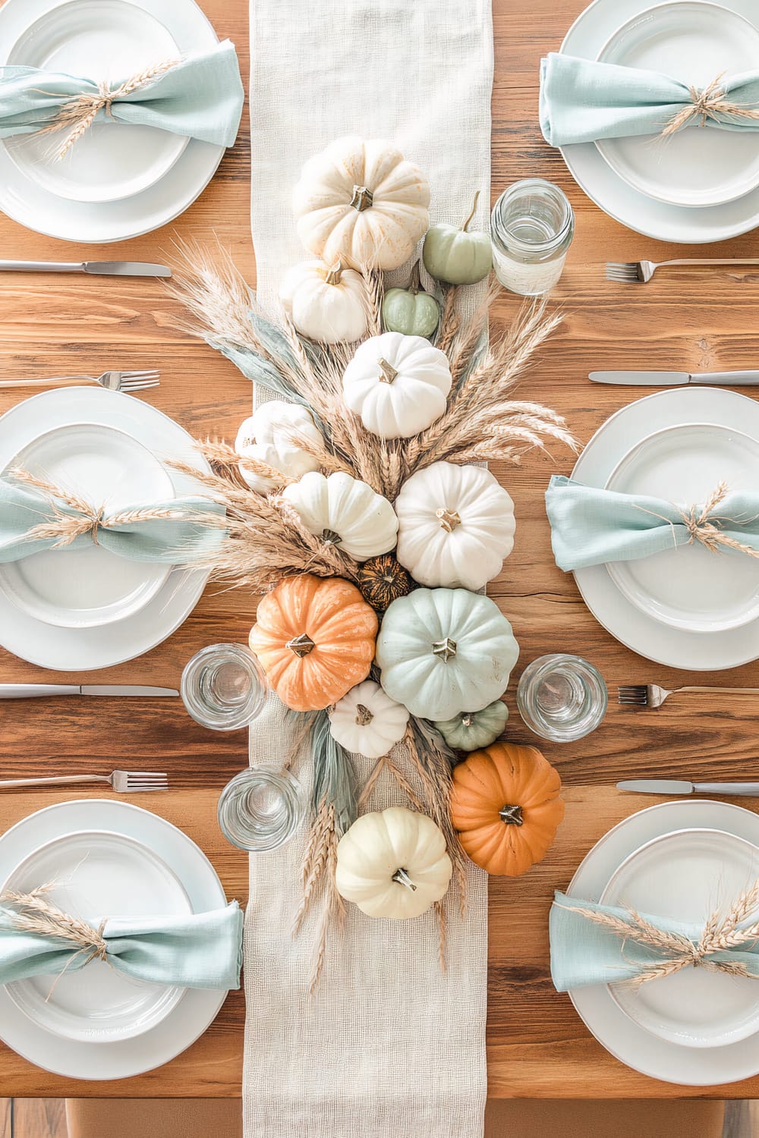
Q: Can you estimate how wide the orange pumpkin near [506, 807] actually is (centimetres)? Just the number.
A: 12.3
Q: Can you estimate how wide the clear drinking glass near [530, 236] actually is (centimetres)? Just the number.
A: 7.8
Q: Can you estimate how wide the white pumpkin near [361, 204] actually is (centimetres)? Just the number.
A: 12.8
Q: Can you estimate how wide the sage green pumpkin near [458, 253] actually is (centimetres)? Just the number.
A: 6.6
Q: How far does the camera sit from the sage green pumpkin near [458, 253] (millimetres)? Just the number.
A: 1006
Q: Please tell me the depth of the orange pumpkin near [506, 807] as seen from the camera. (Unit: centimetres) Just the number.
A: 96.6
